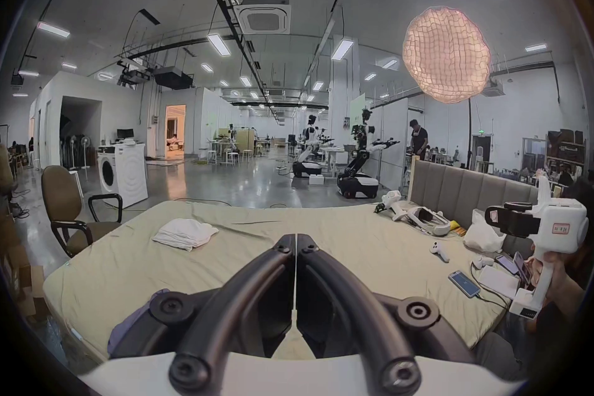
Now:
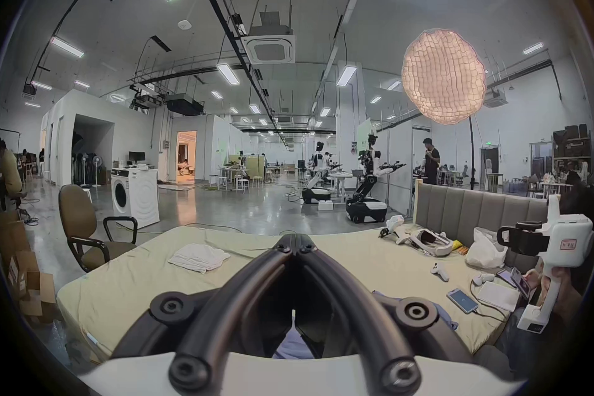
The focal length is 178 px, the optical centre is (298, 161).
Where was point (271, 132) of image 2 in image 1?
[261, 105]
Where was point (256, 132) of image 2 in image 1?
[246, 106]
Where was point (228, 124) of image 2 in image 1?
[218, 97]
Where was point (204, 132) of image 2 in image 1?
[193, 105]
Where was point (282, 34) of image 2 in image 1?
[277, 3]
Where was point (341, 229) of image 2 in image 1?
[332, 203]
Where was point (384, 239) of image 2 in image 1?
[379, 215]
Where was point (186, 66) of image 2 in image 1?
[175, 38]
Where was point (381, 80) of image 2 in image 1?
[377, 58]
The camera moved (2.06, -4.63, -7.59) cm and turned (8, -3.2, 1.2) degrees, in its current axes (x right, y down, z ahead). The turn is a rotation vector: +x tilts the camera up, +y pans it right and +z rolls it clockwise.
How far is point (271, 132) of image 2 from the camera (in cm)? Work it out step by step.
In image 1: (261, 105)
Lens distortion: small
Corrected for the turn = (261, 105) rotated by (-8, 3.2, -1.2) degrees = (271, 132)
Shift in x = 271 − 271 = 0 px, too small to triangulate
Depth by eye ≈ 790.4 cm
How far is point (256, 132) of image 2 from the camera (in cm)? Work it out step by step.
In image 1: (246, 106)
Lens distortion: small
Corrected for the turn = (246, 106) rotated by (-8, 3.2, -1.2) degrees = (257, 134)
Shift in y = 134 − 132 = 2 px, too small to triangulate
Depth by eye ≈ 768.6 cm
